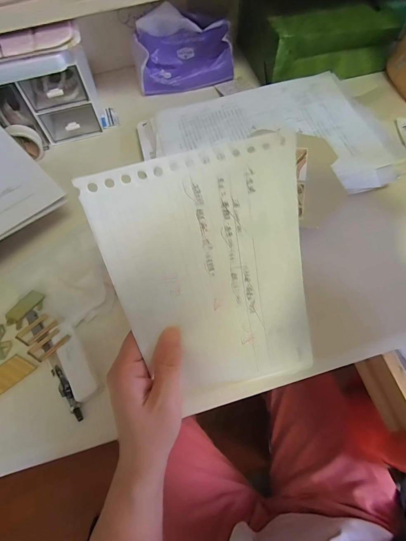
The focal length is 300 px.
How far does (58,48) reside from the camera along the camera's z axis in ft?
1.12

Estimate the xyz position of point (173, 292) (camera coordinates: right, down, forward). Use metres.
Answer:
(-0.022, 0.016, 0.217)

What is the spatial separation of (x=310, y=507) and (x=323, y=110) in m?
0.57

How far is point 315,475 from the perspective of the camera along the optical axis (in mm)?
456

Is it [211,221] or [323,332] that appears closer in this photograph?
[211,221]

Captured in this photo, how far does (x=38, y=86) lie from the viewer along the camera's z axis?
0.41 m

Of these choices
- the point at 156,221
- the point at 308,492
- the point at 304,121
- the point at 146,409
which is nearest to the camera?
the point at 156,221

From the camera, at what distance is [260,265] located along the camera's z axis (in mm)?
218

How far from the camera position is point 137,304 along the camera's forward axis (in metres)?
0.21

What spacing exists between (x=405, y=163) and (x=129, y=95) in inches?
16.44

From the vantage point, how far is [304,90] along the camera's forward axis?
0.42 meters

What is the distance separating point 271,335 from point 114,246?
139 mm

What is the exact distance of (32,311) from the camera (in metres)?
0.31

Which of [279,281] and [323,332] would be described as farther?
[323,332]

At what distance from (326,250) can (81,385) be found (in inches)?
11.11

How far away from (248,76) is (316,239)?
34.2cm

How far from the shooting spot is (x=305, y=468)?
1.538ft

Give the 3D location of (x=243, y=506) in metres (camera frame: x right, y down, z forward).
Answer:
(0.060, 0.355, 0.445)

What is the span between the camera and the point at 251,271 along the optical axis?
0.720 feet

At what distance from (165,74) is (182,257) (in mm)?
395

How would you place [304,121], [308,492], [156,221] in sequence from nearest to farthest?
[156,221]
[304,121]
[308,492]

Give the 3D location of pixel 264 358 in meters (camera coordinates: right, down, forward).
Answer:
(0.050, 0.071, 0.241)

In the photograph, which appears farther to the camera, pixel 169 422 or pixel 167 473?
pixel 167 473
